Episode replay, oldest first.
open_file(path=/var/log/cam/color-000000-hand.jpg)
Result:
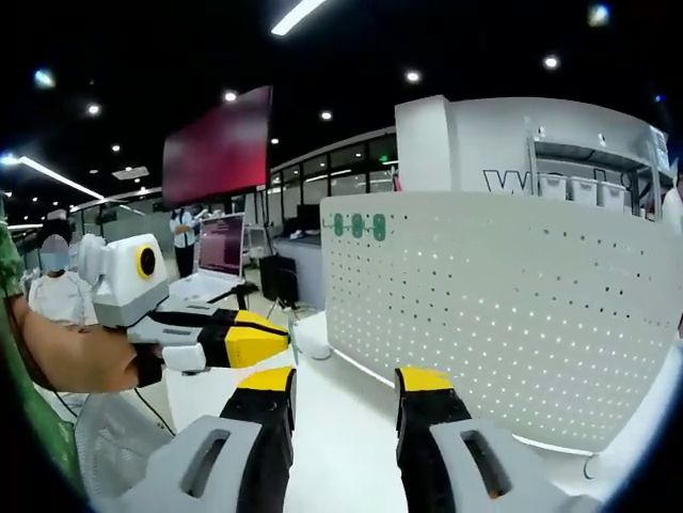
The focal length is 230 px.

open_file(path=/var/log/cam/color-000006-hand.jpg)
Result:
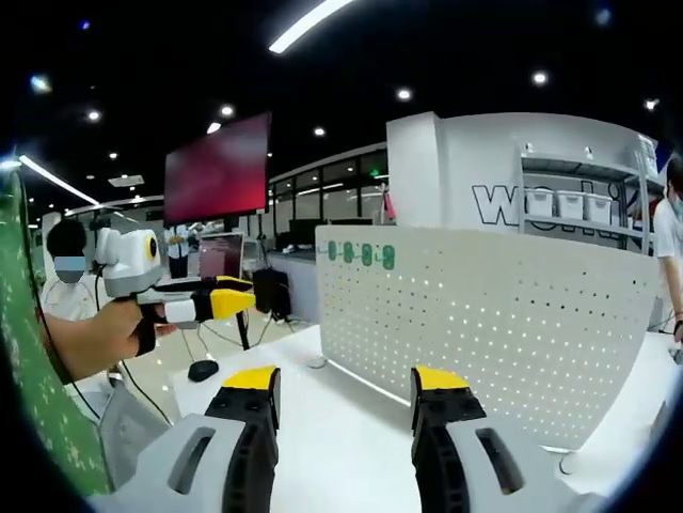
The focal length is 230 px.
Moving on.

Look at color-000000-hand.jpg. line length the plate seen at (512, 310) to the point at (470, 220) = 13.0 centimeters
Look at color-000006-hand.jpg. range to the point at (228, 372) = 50.9 centimeters
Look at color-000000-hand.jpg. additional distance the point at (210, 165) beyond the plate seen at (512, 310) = 38.6 centimeters
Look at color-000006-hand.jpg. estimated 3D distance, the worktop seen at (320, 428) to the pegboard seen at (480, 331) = 34.2 centimeters
